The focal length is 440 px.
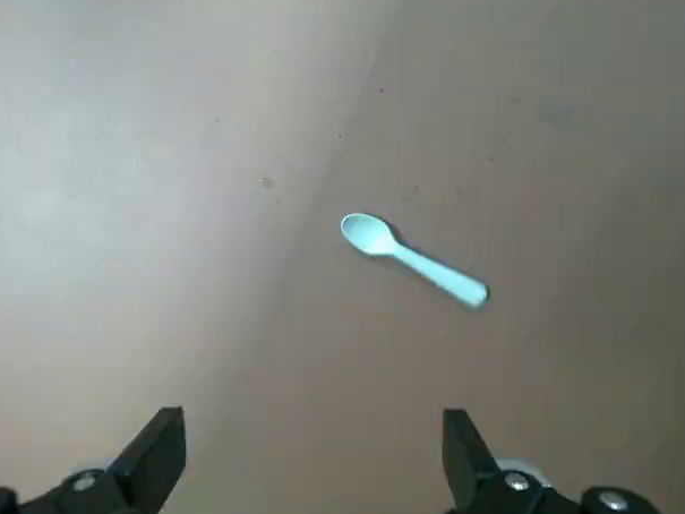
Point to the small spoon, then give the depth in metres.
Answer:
(413, 258), 0.406 metres

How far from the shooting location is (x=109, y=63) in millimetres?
386

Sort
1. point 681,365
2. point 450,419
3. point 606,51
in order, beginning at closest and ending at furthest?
point 450,419 < point 606,51 < point 681,365

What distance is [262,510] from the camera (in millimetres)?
462

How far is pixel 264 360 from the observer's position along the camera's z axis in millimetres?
432

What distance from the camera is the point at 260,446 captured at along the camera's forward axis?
0.449 metres

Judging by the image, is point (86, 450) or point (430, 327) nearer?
point (430, 327)

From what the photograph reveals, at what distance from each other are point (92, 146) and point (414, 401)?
0.390 m

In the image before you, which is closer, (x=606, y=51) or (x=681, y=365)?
(x=606, y=51)

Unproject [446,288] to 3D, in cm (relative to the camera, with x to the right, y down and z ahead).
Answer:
(9.8, 2.9, 41.1)

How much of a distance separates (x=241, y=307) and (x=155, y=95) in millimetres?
208

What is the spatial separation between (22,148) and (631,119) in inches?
21.54

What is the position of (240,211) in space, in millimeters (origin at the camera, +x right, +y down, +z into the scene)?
(-94, -42, 406)

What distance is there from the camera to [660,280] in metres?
0.401

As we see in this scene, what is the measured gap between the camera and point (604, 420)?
1.403 ft

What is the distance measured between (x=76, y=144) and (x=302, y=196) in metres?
0.214

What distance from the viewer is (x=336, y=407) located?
438 millimetres

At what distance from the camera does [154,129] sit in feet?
1.297
